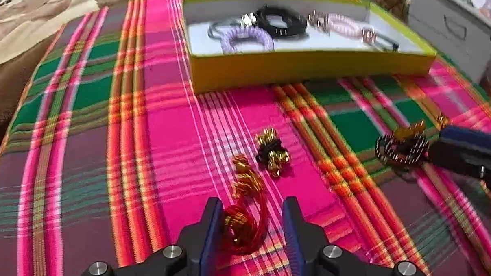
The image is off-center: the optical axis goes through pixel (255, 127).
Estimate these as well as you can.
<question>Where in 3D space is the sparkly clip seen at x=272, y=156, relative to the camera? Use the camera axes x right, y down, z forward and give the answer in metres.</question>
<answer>(0.010, 0.010, 0.145)</answer>
